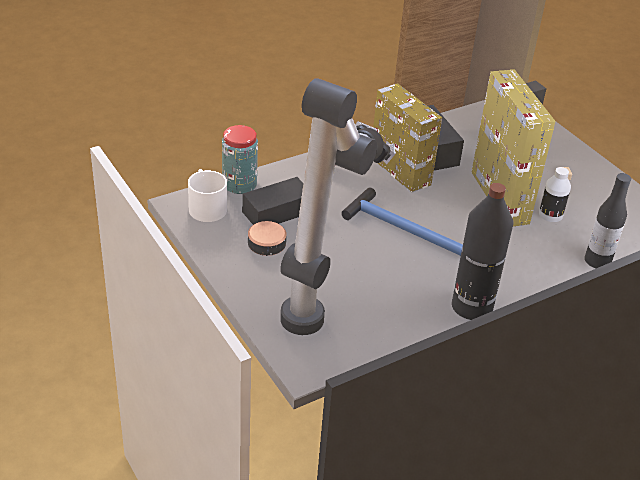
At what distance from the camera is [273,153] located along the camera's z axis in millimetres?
4000

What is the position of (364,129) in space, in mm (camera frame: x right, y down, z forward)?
(84, -209, 1876)

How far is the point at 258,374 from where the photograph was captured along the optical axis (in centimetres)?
308.4

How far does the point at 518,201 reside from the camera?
2244mm

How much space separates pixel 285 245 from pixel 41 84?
98.21 inches

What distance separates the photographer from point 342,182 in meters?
2.387

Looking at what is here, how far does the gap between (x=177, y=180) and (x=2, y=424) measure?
127.3 cm

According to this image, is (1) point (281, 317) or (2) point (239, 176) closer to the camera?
(1) point (281, 317)

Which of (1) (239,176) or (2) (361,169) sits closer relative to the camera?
(2) (361,169)

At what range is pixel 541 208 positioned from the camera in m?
2.317

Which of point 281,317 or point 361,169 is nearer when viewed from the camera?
point 361,169

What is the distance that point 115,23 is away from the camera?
4.751m

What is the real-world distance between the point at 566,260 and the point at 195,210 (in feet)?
2.752

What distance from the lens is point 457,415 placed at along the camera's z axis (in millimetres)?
1946

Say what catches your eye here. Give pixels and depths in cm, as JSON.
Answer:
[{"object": "box", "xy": [513, 143], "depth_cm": 219.5}, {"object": "bottle", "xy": [608, 225], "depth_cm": 211.7}]

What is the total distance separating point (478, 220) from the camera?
1.905m

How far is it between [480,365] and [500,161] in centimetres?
58.6

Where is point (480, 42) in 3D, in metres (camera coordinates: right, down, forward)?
(0.649, -0.799, 4.005)
